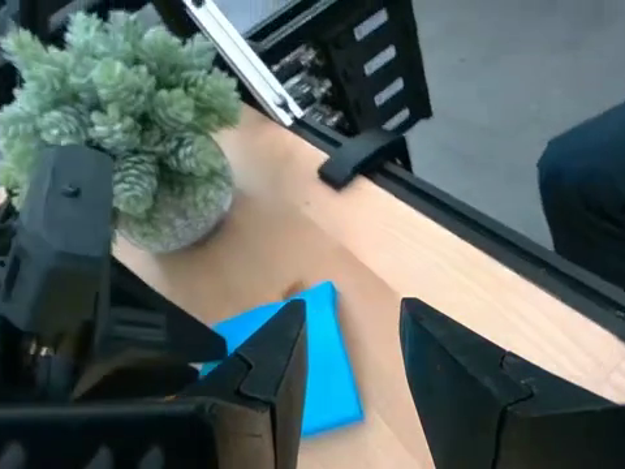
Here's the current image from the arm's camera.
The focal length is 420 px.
Q: how far away is the black frame rail near (494, 235) from the camera in this shot
Reply in plain English.
A: Around 214 mm.
Q: I want to know how far the notepad near (318, 365) is from the camera. Reply in plain English.
A: Roughly 199 mm.
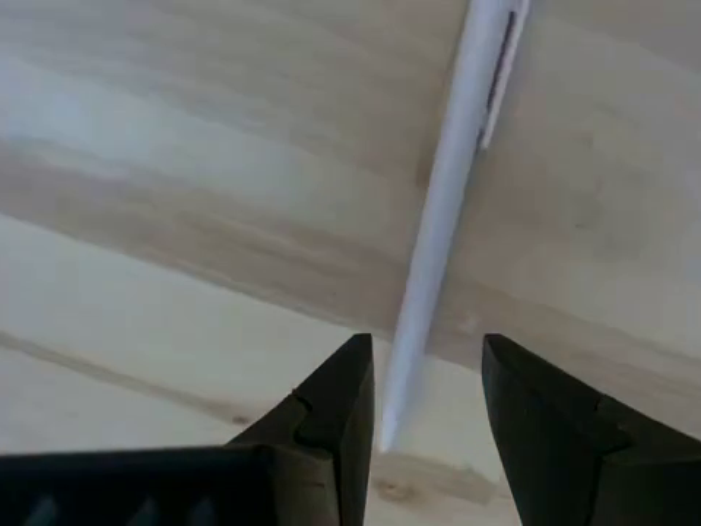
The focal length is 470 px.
Q: how far away is the spot at pixel (238, 393) from the camera in this shot
Reply in plain English.
A: Around 158 mm.
Q: I want to know how far the white pen near (449, 190) is from the camera. Reply in plain English.
A: Roughly 125 mm.
